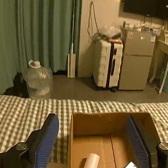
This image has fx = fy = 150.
Work out which of pixel column 35, row 2 and pixel column 152, row 154 is closer to the camera.
Pixel column 152, row 154
What depth does the camera see pixel column 158, row 58 at?
1.98m
what depth is pixel column 68, row 41 at
2.05m
Is pixel column 115, row 94 in front of pixel column 144, row 137, as seen from the camera?
No
